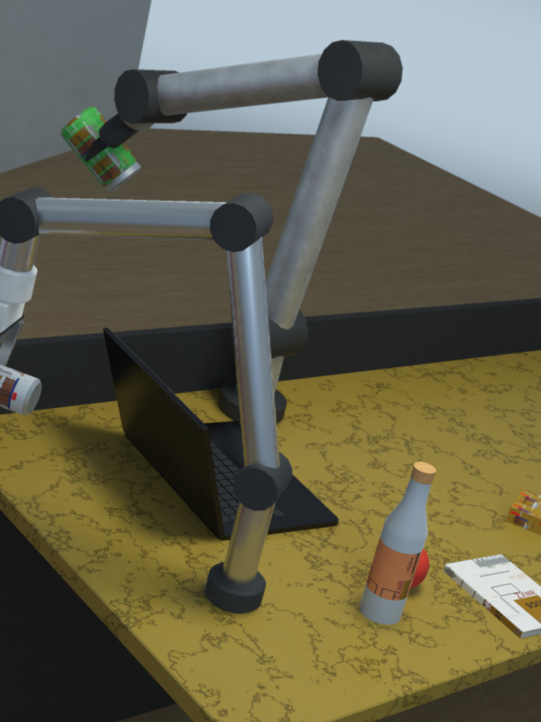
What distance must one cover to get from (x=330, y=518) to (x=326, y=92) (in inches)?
25.87

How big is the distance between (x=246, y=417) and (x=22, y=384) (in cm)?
32.1

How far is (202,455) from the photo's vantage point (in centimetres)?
183.1

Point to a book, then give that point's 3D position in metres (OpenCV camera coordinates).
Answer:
[501, 591], at (0.340, 0.339, 1.936)

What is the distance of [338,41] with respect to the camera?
2.017m

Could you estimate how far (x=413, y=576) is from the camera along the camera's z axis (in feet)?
5.882

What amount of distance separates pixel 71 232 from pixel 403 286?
13.041ft

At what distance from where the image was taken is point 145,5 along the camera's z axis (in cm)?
650.0

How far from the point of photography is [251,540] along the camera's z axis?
172.0cm

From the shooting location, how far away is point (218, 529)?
6.208 ft

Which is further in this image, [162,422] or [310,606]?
[162,422]

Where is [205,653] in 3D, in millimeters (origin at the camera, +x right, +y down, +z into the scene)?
(-82, 366, 1654)

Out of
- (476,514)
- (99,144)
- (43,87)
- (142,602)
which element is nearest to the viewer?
(142,602)

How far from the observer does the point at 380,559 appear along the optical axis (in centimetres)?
178.1

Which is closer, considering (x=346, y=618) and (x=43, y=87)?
(x=346, y=618)

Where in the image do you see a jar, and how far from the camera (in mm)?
(106, 161), 2480 mm

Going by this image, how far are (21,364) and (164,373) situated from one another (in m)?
0.290

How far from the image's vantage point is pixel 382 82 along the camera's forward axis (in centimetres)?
203.6

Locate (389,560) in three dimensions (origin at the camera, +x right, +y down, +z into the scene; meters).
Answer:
(0.160, 0.268, 1.771)
